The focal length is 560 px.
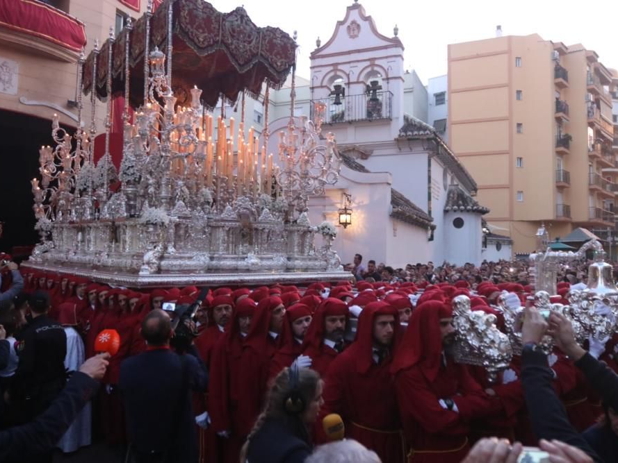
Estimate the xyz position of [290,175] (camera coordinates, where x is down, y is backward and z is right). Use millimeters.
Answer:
(-1167, -11562, -374)

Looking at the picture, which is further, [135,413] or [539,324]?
[135,413]

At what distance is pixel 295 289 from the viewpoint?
6.74 meters

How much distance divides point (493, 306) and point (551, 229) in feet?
111

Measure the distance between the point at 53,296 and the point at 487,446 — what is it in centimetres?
881

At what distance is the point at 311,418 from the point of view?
2518 millimetres

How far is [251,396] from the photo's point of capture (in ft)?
15.2

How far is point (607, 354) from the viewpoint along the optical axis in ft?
15.3

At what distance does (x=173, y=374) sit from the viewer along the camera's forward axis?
362 cm

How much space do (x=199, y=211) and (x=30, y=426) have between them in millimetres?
7363

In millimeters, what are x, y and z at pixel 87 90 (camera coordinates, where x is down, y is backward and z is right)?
(-3627, -14419, -5699)

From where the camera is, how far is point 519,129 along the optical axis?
115 ft

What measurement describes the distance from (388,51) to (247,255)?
12232mm

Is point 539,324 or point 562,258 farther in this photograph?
point 562,258

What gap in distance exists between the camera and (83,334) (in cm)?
714

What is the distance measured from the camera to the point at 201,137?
1096cm

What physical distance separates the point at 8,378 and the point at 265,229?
6.25 meters

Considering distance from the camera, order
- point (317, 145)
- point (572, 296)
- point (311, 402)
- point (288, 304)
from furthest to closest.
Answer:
point (317, 145) → point (288, 304) → point (572, 296) → point (311, 402)

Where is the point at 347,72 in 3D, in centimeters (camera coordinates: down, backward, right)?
(-576, -2014, 141)

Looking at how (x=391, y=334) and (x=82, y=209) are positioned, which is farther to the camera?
(x=82, y=209)

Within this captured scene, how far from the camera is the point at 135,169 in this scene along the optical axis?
378 inches

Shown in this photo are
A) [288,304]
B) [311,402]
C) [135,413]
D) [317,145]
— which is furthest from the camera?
[317,145]

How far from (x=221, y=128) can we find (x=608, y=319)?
9.30 metres
